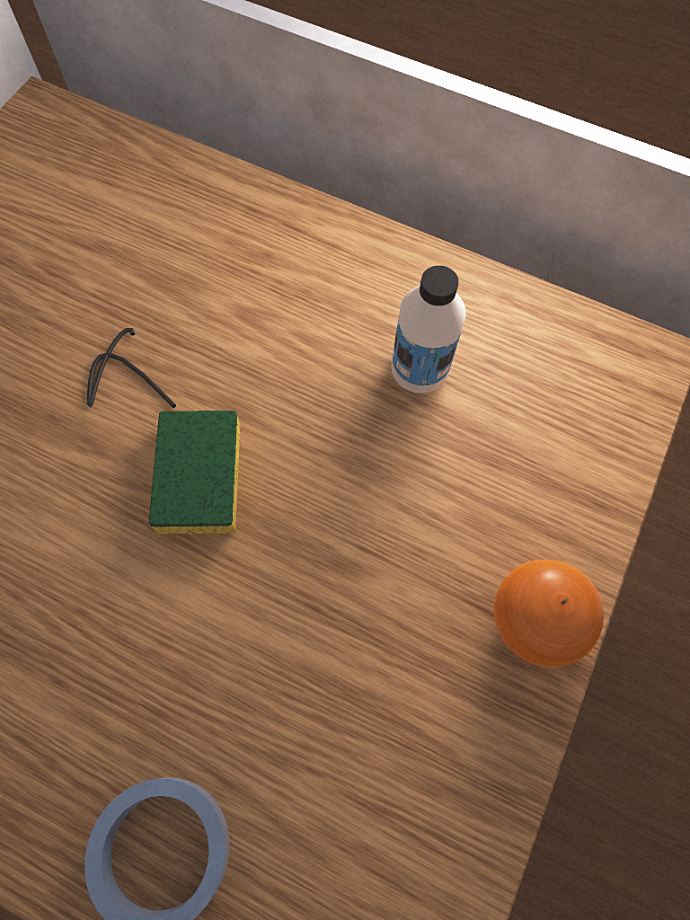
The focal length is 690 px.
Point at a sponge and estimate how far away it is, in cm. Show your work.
Location: (195, 473)
Endpoints: (192, 532), (197, 410)
Apparent size = √((197 − 192)² + (532 − 410)²) = 122 px
Physical size ≈ 11.1 cm
Depth = focal length × physical size ÷ apparent size = 690 × 11.1 ÷ 122 = 62.8 cm
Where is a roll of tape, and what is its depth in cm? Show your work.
Location: (105, 835)
Endpoints: (86, 848), (229, 848)
Apparent size = 229 − 86 = 143 px
Physical size ≈ 10.2 cm
Depth = focal length × physical size ÷ apparent size = 690 × 10.2 ÷ 143 = 49.2 cm
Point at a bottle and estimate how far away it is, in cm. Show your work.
Location: (428, 331)
Endpoints: (398, 320), (458, 337)
Apparent size = √((458 − 398)² + (337 − 320)²) = 62 px
Physical size ≈ 5.3 cm
Depth = focal length × physical size ÷ apparent size = 690 × 5.3 ÷ 62 = 59.0 cm
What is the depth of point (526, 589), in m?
0.524
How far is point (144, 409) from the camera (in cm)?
65.5
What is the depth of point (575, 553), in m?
0.608
